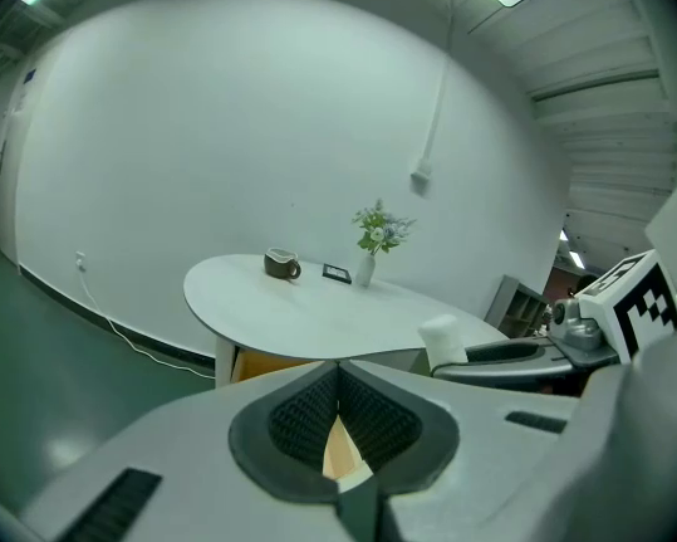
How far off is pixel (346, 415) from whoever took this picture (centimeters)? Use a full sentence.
The depth of pixel (346, 415) is 9 centimeters.
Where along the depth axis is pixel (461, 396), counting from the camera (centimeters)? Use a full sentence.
Pixel (461, 396) is at a depth of 6 centimeters.
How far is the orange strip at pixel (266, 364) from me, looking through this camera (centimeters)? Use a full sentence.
The estimated depth of the orange strip at pixel (266, 364) from the camera is 43 centimeters.
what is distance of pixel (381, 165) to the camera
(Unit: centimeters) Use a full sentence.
The distance between the lens and pixel (381, 165) is 79 centimeters.
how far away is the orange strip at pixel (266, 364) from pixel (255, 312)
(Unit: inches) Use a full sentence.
The direct distance between pixel (255, 312) and the orange strip at pixel (266, 364) works out to 7 inches.
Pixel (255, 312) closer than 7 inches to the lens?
no
